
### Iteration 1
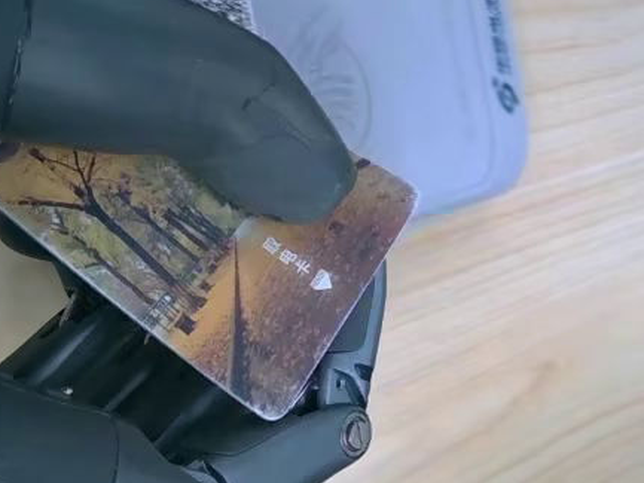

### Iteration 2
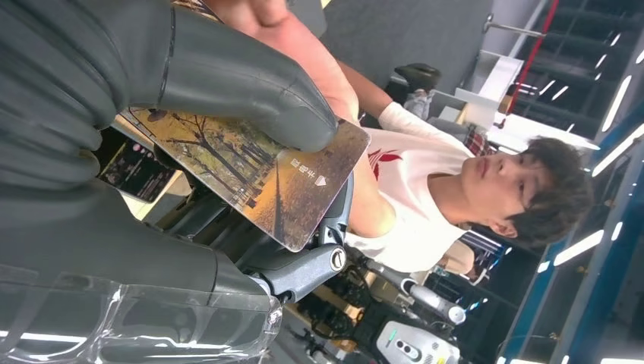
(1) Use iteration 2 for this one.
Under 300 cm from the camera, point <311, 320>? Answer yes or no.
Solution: Yes
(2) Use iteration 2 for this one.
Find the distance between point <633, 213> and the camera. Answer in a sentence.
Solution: It's roughly 316.7 cm from the lens.
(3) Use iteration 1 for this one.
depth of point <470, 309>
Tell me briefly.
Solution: Looks like 25.2 cm.
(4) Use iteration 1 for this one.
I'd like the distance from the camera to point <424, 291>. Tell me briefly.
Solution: Roughly 24.2 cm from the viewpoint.
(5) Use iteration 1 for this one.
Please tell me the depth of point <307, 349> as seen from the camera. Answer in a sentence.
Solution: It's roughly 12.3 cm from the lens.
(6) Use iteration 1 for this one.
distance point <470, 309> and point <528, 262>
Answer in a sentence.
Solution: I get 3.4 cm.
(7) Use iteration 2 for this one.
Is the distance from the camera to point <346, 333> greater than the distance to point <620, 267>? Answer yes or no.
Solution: No
